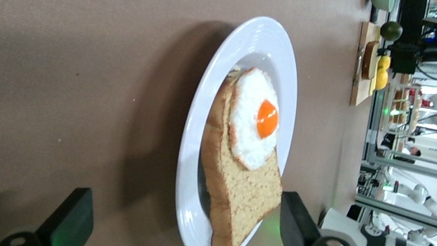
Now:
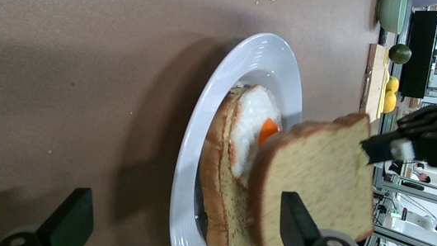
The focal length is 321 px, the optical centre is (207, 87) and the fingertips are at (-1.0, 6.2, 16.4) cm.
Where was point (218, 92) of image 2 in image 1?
[217, 77]
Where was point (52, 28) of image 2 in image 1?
[55, 21]
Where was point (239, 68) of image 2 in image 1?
[236, 53]
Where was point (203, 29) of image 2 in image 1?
[199, 15]
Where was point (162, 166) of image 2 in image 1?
[165, 151]
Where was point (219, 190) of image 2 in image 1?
[221, 170]
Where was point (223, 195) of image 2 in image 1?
[225, 174]
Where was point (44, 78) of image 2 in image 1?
[50, 69]
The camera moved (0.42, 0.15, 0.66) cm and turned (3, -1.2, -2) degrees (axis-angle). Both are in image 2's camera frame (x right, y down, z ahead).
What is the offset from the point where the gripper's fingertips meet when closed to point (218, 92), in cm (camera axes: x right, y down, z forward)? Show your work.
Match in image 1: (217, 77)
Lens distortion: small
Without the rotation = (217, 77) rotated by (-3, 1.2, 2) degrees = (224, 94)
Shift in x = 224 - 218 = 6 px, too small to triangulate
Depth ≈ 22.3 cm
Right of the camera = (x - centre x) · depth / focal length = (218 - 207) · 22.3 / 321 = 0.8 cm
Down from the camera = (y - centre y) · depth / focal length = (92 - 87) · 22.3 / 321 = 0.3 cm
From the fingertips = (right, down, depth) - fingertips = (0.8, 0.3, 22.3) - (-1.0, 6.2, 16.4) = (1.8, -5.9, 5.9) cm
Would the fingertips close on that exact spot? no
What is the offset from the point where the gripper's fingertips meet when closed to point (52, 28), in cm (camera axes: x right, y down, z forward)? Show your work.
Match in image 1: (55, 21)
Lens distortion: small
Without the rotation = (55, 21) rotated by (-3, 1.2, 2) degrees = (67, 34)
Shift in x = 67 - 52 = 15 px
Pixels from centre = 67 - 207 = -140 px
Depth = (focal length · move right - pixels from centre · move ahead) / shift = (321 · 0.42 - (-140) · 0.66) / 15 = (134.82 - (-92.4)) / 15 = 227.22 / 15 = 15.1 cm
Right of the camera = (x - centre x) · depth / focal length = (52 - 207) · 15.1 / 321 = -7.3 cm
Down from the camera = (y - centre y) · depth / focal length = (28 - 87) · 15.1 / 321 = -2.8 cm
From the fingertips = (right, down, depth) - fingertips = (-7.3, -2.8, 15.1) - (-1.0, 6.2, 16.4) = (-6.3, -9.0, -1.3) cm
Would the fingertips close on that exact spot? no
